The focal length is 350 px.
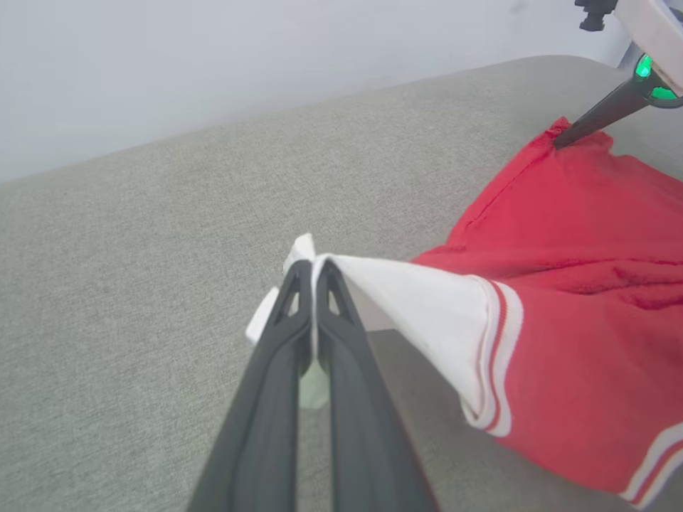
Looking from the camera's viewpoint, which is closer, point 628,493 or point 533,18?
point 628,493

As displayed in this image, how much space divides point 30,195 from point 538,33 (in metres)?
0.962

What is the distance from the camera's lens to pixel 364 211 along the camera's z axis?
0.281 m

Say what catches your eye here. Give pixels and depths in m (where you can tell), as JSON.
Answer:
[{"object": "white sleeve", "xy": [414, 305]}, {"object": "pale wall", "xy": [159, 86], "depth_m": 0.488}]

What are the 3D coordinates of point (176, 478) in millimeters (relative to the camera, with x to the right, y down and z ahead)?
(-81, 110, 166)

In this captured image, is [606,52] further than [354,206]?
Yes

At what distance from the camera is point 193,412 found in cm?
18.4

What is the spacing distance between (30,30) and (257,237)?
429mm

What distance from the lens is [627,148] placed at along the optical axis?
1.160ft

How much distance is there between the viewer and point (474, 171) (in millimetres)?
318

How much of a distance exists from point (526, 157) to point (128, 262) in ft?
1.154

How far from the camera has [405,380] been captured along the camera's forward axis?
20.1 cm

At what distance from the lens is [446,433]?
0.615ft

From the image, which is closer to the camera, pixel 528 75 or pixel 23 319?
pixel 23 319

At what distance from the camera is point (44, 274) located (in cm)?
23.7

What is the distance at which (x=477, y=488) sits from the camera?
17.5cm

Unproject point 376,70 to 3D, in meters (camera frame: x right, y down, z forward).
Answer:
(0.064, -0.348, 0.632)

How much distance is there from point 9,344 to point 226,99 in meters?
0.467
